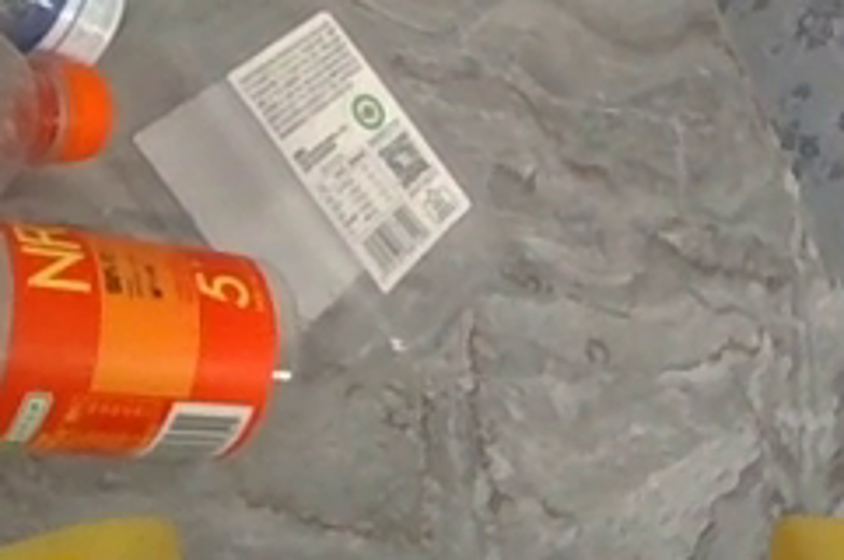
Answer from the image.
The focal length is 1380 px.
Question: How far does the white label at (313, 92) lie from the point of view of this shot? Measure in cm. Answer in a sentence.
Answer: Along the camera's viewing axis, the white label at (313, 92) is 45.1 cm out.

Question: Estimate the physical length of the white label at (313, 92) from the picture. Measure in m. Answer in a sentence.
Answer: The estimated length of the white label at (313, 92) is 0.084 m.

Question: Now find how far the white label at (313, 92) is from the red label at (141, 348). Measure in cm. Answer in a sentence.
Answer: Taking depth into account, the red label at (141, 348) and the white label at (313, 92) are 12.5 cm apart.

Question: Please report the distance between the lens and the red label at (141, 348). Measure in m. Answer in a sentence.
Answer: From where the picture was taken, the red label at (141, 348) is about 0.348 m away.

